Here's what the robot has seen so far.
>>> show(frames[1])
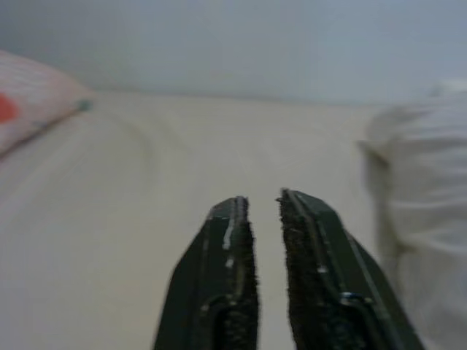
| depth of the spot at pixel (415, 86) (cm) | 85.1 |
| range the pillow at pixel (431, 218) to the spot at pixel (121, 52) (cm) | 84.9 |
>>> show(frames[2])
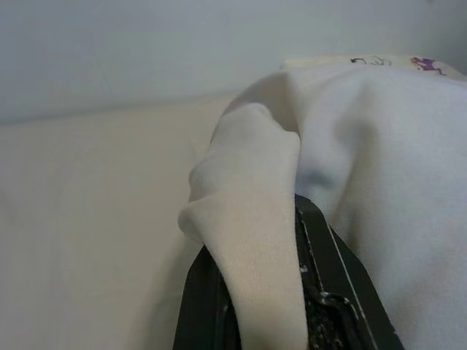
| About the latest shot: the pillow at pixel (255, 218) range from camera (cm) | 6.8 |
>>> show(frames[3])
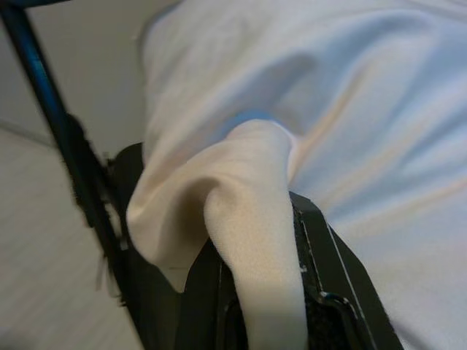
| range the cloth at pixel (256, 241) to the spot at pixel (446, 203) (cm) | 7.1 |
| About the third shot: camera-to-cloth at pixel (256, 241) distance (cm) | 6.1 |
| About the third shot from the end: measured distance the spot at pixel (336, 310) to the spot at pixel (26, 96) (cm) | 65.8 |
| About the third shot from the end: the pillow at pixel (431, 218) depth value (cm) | 27.6 |
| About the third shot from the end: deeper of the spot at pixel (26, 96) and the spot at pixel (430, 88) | spot at pixel (430, 88) |
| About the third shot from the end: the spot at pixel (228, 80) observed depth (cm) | 86.6 |
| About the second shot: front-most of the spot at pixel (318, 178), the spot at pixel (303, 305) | spot at pixel (303, 305) |
